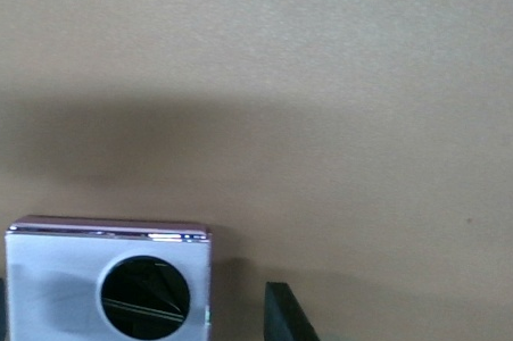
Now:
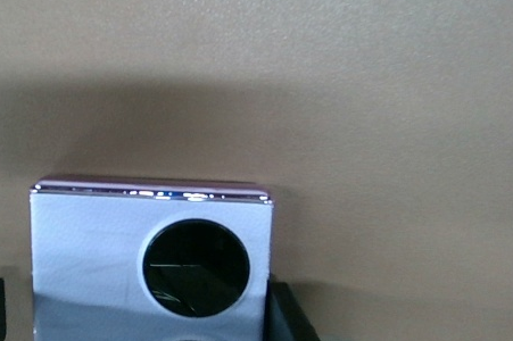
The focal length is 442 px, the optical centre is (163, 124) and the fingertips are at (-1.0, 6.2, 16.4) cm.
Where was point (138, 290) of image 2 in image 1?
[97, 317]
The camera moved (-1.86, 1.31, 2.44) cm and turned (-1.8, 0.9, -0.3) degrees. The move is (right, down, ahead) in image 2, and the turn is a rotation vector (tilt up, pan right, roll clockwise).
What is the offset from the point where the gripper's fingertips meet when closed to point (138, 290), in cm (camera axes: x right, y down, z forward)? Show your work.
Match in image 1: (97, 317)
Lens distortion: small
With the camera's turn undone = (97, 317) rotated by (1.8, -0.9, 0.3) degrees = (90, 301)
Disparity in x = 90 - 138 = -48 px
Pixels from centre = 90 - 163 = -73 px
Depth = (focal length * move right - pixels from centre * move ahead) / disparity = (442 * (-1.86) - (-73) * 2.44) / (-48) = (-822.12 - (-178.12)) / (-48) = -644 / (-48) = 13.4 cm
Right of the camera = (x - centre x) * depth / focal length = (138 - 163) * 13.4 / 442 = -0.8 cm
Down from the camera = (y - centre y) * depth / focal length = (290 - 124) * 13.4 / 442 = 5.0 cm
Offset = (right, down, depth) - fingertips = (-0.8, 5.0, 13.4) - (-1.0, 6.2, 16.4) = (0.2, -1.2, -3.0) cm
Would closing now pinch that exact spot? maybe
